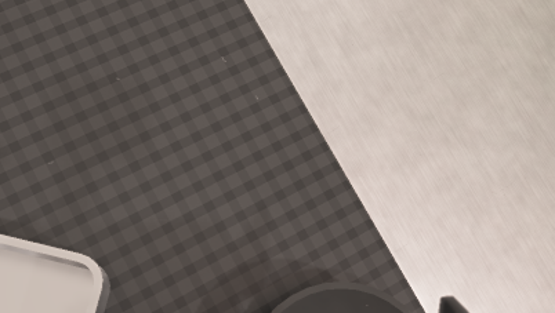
[request] Is the spot at 319,211 nearer the camera than the spot at 547,163, or is it the reverse? Use a full sentence.
[reply] Between the spot at 319,211 and the spot at 547,163, the one that comes first in depth is the spot at 319,211.
[request] What depth would a depth sensor at the camera report for the spot at 196,213? Use a full sentence.
[reply] The z-distance from the camera to the spot at 196,213 is 26.7 cm.
[request] Camera distance of the spot at 275,224? Use a full sentence.
[reply] From where the picture was taken, the spot at 275,224 is about 27.4 cm away.
[request] What depth does the camera see the spot at 133,195 at? Tell me briefly.
[reply] The scene depth at the spot at 133,195 is 26.3 cm.
[request] Find the depth of the spot at 283,304. Use a full sentence.
[reply] As far as I can tell, the spot at 283,304 is 23.7 cm from the camera.
[request] How far into the scene is the spot at 47,306, counting from the camera? Use a full sentence.
[reply] Relative to the camera, the spot at 47,306 sits at a depth of 23.8 cm.
